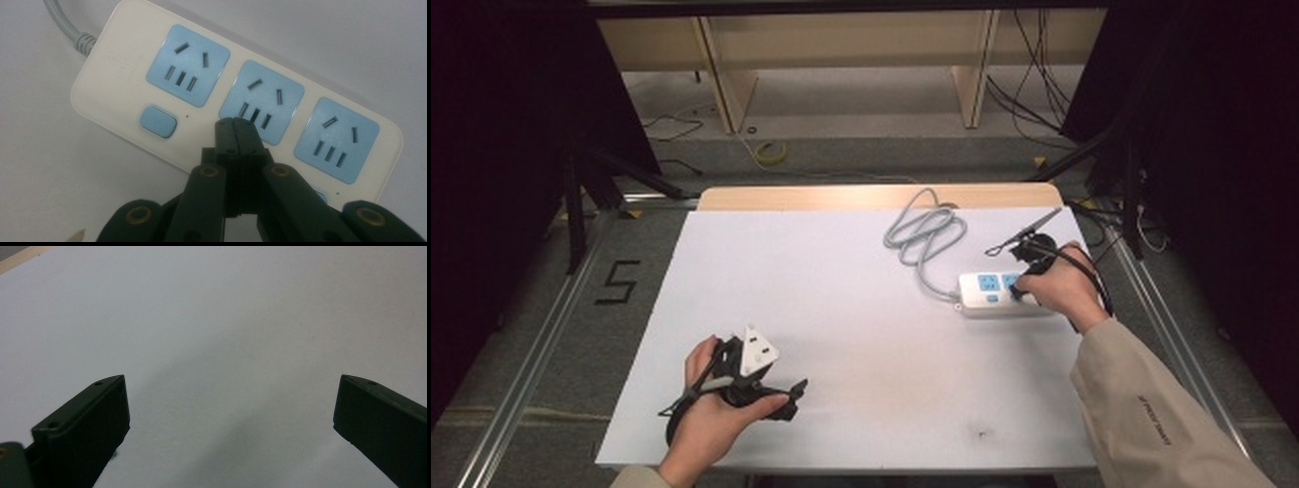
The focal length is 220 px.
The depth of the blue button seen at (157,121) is one hundred ten millimetres.
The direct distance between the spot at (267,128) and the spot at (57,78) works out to one hundred thirty-seven millimetres.
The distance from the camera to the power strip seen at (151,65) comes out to one hundred twelve millimetres.
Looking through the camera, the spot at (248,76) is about one hundred eleven millimetres away.
